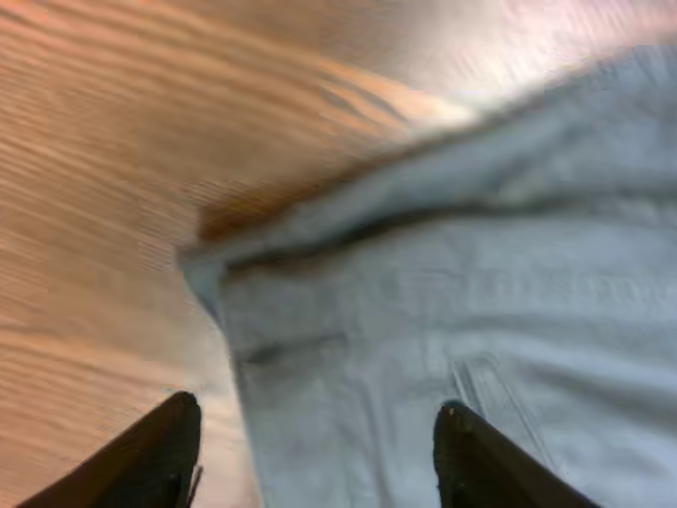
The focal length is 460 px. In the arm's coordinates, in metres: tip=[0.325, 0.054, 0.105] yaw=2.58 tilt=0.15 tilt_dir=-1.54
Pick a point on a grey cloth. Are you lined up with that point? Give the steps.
Grey cloth: pixel (502, 311)
Where the gripper would land: (341, 248)
Gap right in the picture ≈ 0.073 m
Gap up in the picture ≈ -0.028 m
Picture right, in the arm's axes = (cos(yaw), sin(yaw)) = (cos(2.58), sin(2.58)) = (-0.846, 0.533)
Picture up, in the arm's axes = (-sin(yaw), cos(yaw)) = (-0.533, -0.846)
Move = gap right × picture right + gap up × picture up = 0.073 × (-0.846, 0.533) + (-0.028) × (-0.533, -0.846) = (-0.047, 0.063) m
Goal = tip + move = (0.325, 0.054) + (-0.047, 0.063) = (0.278, 0.117) m
Distance to move = √((-0.047)² + 0.063²) = 0.079 m
Lined up (within 0.02 m)? 0.079 ≥ 0.02, so no
